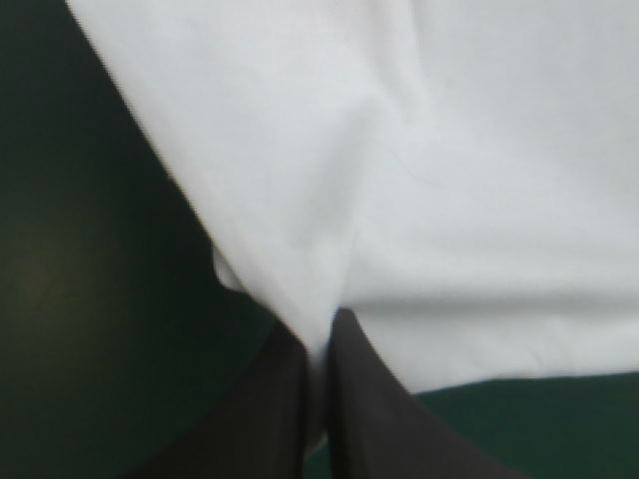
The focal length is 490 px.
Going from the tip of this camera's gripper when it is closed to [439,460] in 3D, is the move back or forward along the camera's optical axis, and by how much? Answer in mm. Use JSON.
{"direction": "back", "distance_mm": 58}

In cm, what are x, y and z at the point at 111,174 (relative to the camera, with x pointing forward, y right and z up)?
(19.7, -8.1, 1.6)

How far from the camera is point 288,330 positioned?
10.2cm

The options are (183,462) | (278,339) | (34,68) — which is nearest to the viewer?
(183,462)

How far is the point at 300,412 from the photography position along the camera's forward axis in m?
0.092

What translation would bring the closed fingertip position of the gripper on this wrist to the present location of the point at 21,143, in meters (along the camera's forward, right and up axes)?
(0.071, -0.114, 0.059)

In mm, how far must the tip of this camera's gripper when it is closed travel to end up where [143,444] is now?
133

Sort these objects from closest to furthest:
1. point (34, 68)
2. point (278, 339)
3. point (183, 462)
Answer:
1. point (183, 462)
2. point (278, 339)
3. point (34, 68)

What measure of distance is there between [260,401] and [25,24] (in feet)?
0.589

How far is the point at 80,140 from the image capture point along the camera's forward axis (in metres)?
0.194

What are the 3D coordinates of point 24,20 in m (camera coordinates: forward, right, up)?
(0.187, -0.109, 0.073)

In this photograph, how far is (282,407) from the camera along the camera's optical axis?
77 mm

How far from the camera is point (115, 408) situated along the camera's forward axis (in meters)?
0.206

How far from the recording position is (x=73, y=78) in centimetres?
19.1

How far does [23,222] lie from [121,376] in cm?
7.3

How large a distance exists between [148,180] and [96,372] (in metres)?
0.082

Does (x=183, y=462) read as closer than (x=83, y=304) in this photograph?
Yes

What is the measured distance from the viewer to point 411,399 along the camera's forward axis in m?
0.079

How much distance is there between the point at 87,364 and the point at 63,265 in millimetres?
42

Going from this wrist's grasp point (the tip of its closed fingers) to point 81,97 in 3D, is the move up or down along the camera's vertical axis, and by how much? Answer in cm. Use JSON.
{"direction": "up", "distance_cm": 7.7}

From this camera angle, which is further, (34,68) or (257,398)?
(34,68)

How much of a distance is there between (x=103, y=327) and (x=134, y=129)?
81 mm

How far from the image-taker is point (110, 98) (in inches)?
7.63

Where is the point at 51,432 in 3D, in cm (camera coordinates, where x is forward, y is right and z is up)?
(20.3, -10.8, -8.9)

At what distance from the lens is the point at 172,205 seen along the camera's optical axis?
20.1 centimetres
